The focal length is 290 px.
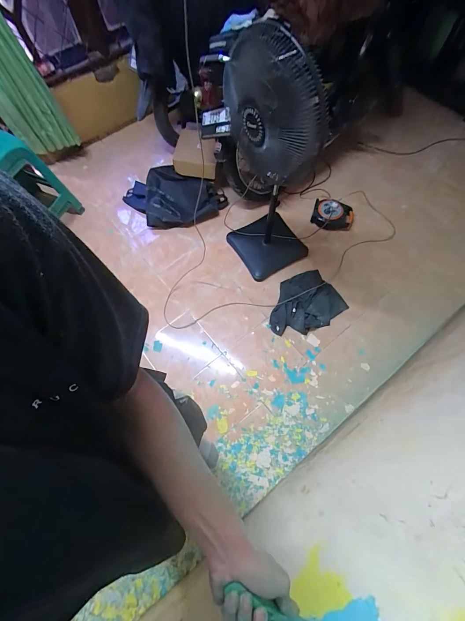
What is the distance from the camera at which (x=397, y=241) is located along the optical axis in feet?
5.624

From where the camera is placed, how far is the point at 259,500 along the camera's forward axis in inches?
47.68

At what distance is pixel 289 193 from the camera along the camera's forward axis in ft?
6.312

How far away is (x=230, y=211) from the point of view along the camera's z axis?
5.866 feet

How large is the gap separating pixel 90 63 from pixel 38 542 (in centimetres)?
210.8

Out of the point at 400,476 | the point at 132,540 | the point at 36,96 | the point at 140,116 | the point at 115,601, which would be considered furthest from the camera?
the point at 140,116

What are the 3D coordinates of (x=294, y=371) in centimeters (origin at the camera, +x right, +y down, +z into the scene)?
(30.6, 29.7, 143.7)

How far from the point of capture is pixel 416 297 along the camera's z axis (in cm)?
157.1

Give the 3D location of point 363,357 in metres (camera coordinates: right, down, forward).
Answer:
(0.657, 0.236, 1.473)

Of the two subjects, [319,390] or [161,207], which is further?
[161,207]

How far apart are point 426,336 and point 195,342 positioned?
1.162 metres

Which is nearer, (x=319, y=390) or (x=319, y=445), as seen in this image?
(x=319, y=445)

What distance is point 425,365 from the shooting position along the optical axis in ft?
3.872

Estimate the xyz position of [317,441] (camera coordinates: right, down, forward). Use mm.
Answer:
(373, 577, 1288)

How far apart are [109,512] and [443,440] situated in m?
0.642

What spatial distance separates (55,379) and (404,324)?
1681mm

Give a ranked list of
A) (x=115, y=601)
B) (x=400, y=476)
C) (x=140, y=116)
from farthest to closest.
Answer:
1. (x=140, y=116)
2. (x=115, y=601)
3. (x=400, y=476)

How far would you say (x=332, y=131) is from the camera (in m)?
1.817

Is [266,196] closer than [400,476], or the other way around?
[400,476]

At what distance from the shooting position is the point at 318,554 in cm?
54.9

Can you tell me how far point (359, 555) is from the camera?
0.480 meters

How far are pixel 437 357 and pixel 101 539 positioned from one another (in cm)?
128.9

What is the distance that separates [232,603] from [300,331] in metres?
1.249
